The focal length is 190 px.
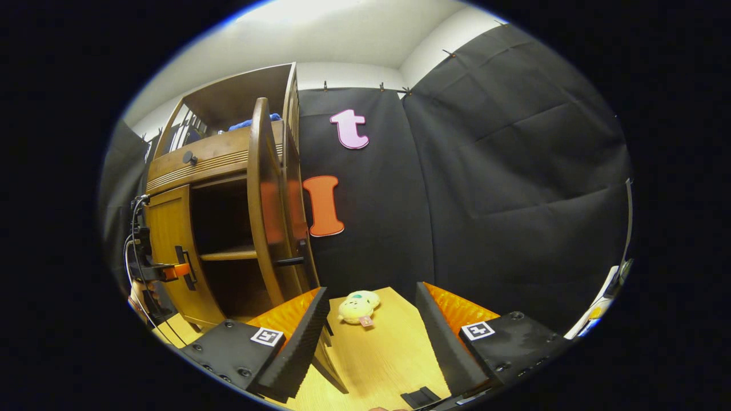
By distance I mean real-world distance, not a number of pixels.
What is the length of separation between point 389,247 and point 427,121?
0.916 meters

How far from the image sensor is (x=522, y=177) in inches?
20.33

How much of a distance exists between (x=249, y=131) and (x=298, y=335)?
575 mm

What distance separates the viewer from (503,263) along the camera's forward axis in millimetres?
592

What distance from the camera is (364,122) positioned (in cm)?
102.9

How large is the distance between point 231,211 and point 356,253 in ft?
2.184

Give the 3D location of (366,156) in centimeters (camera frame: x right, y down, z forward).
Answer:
(0.1, -33.9, 98.9)

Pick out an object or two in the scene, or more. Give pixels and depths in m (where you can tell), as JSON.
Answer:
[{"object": "bench", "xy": [377, 359]}, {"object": "small plush toy", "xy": [357, 308], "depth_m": 0.531}]

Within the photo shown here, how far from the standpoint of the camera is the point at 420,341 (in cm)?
39.9

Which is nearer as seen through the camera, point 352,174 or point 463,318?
point 463,318

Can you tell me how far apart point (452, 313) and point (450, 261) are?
0.924m

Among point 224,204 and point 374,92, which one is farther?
point 374,92

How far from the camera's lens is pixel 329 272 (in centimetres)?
85.6

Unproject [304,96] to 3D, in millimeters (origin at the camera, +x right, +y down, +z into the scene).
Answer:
(-420, -868, 966)

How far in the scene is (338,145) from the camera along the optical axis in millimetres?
960

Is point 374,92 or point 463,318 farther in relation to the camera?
point 374,92

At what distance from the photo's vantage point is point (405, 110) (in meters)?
1.157

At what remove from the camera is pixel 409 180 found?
1023 millimetres
